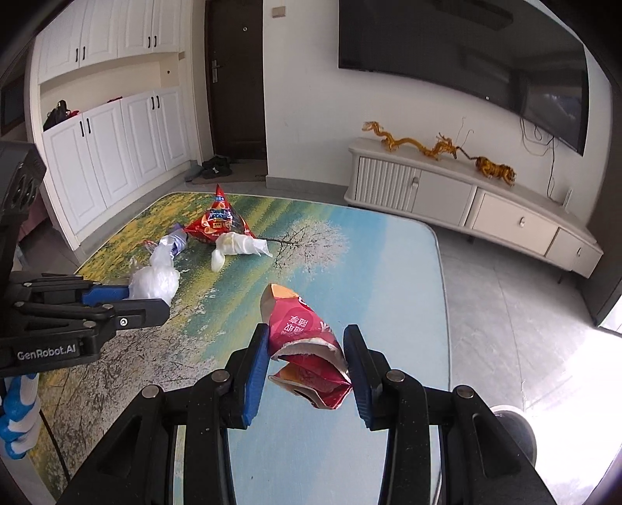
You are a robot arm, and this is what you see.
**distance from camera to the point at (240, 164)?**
About 205.8 centimetres.

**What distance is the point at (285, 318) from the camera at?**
About 12.0 centimetres.

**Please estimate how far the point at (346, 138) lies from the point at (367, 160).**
About 33.3 centimetres.

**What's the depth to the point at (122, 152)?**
About 130.9 centimetres.

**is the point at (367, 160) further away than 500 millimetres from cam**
Yes.

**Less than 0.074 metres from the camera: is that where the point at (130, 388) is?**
No.

